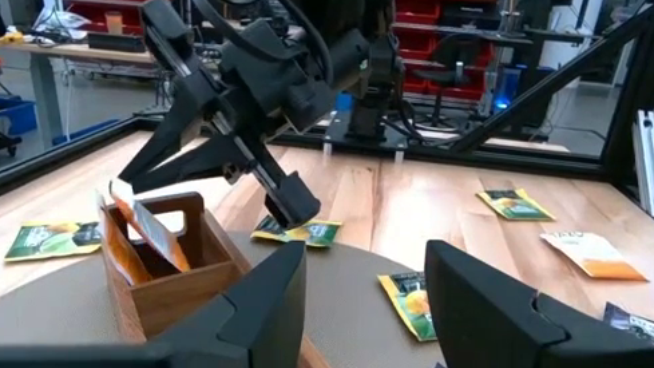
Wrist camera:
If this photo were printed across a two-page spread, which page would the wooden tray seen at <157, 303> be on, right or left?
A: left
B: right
A: left
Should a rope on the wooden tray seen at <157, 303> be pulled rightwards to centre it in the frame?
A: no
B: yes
B: yes
